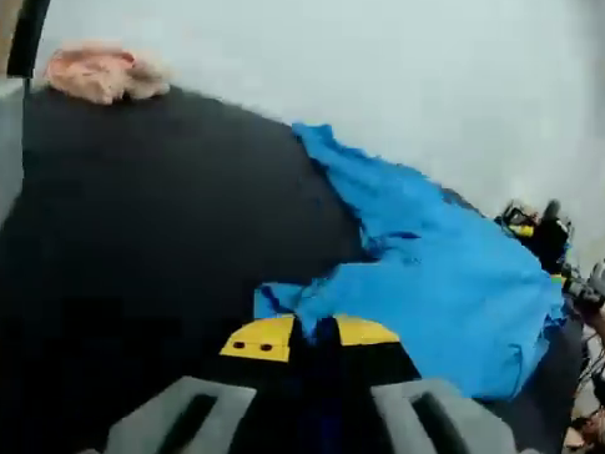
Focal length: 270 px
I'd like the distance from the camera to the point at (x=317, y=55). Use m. Roughly 0.474 meters.
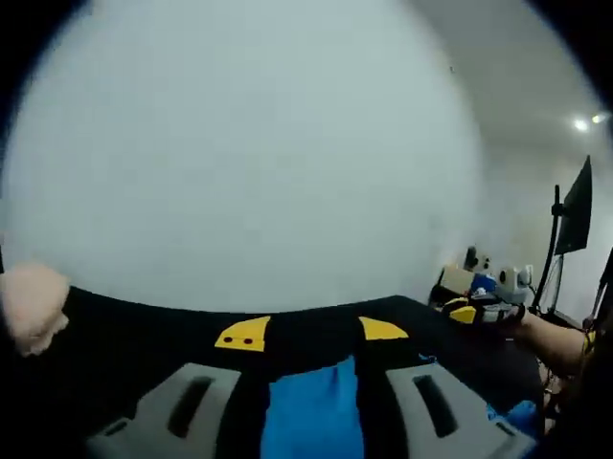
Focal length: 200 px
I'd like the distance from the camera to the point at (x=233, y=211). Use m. Roughly 0.324 meters.
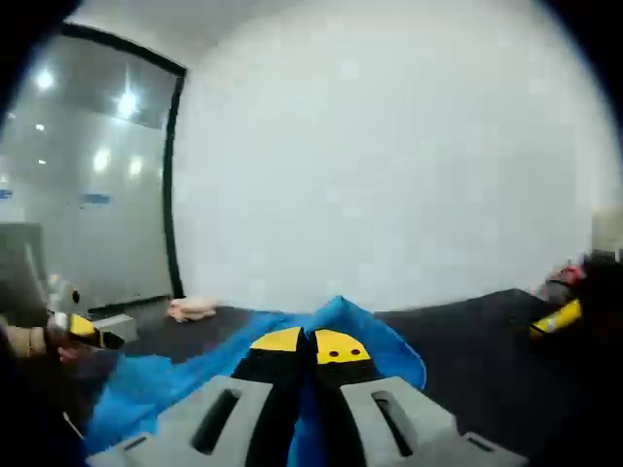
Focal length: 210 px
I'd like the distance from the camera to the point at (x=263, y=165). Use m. Roughly 0.684 meters.
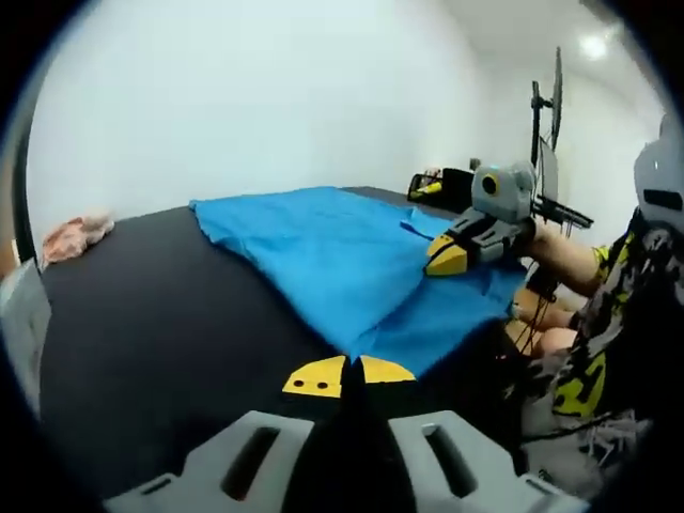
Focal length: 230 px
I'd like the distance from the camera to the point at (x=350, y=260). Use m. Roughly 0.241 meters.
